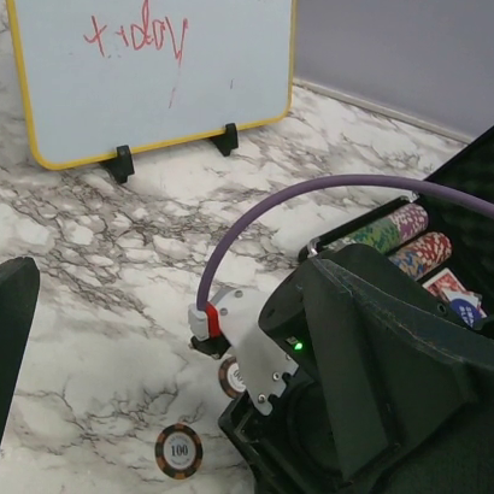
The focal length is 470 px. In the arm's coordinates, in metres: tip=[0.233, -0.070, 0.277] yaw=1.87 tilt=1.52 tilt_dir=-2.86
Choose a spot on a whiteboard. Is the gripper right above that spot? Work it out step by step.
Whiteboard: pixel (153, 21)
Where the gripper would land: (55, 439)
Error right in the picture: about 0.019 m
Error up in the picture: about 0.363 m
Picture right, in the arm's axes = (cos(yaw), sin(yaw)) = (cos(1.87), sin(1.87)) = (-0.295, 0.956)
Picture up, in the arm's axes = (-sin(yaw), cos(yaw)) = (-0.956, -0.295)
Move = error right * picture right + error up * picture up = 0.019 * (-0.295, 0.956) + 0.363 * (-0.956, -0.295) = (-0.353, -0.089) m
Target = tip + move = (0.233, -0.070) + (-0.353, -0.089) = (-0.120, -0.159) m
Distance to move = sqrt((-0.353)^2 + (-0.089)^2) = 0.364 m
Lined up (within 0.02 m)? 0.364 >= 0.02, so no
